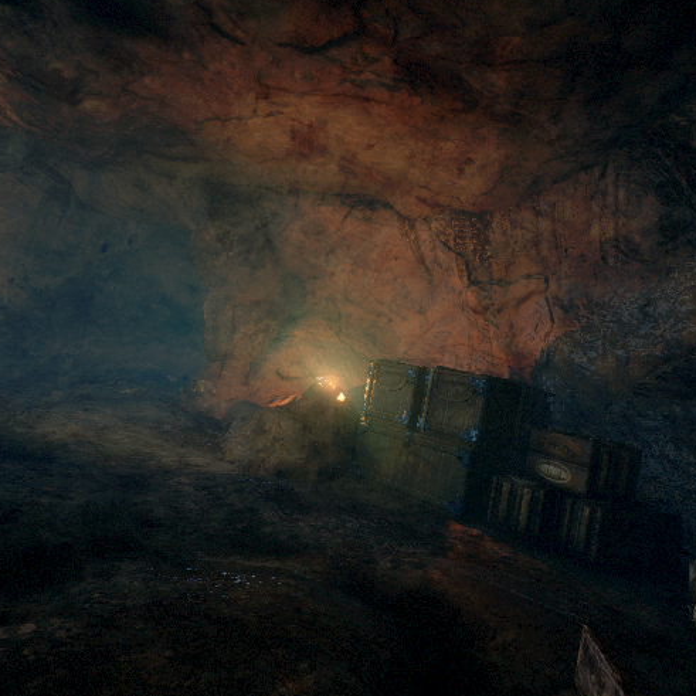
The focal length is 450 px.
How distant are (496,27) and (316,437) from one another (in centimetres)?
512

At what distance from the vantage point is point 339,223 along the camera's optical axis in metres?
9.57

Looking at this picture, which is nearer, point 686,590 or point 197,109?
point 686,590

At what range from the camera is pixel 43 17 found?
5.50 metres

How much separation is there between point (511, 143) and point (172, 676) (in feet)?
22.0

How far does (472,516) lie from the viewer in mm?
5465

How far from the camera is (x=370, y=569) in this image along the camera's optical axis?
3.54 m

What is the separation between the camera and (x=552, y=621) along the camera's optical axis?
277 cm

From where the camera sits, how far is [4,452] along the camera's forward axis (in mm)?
5510

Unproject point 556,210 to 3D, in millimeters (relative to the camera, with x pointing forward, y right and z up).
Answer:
(7091, 3350, 2193)

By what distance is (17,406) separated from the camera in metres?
8.16

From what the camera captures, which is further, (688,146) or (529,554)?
(688,146)

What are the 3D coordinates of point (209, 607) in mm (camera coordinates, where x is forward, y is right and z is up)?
(2394, -720, -1363)

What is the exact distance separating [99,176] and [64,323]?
500cm

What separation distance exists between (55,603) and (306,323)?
8746mm

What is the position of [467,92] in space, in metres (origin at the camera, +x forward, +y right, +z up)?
(5.25, 1.39, 2.93)

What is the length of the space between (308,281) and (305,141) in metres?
4.14

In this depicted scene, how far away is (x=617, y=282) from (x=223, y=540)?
270 inches

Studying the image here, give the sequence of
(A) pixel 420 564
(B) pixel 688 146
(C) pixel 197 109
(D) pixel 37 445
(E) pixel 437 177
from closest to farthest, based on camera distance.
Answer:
(A) pixel 420 564 → (B) pixel 688 146 → (D) pixel 37 445 → (C) pixel 197 109 → (E) pixel 437 177

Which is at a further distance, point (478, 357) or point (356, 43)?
point (478, 357)

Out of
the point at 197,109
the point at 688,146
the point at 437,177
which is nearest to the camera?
the point at 688,146

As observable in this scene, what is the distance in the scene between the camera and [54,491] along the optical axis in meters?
4.19

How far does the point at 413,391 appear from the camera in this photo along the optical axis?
6.26 metres
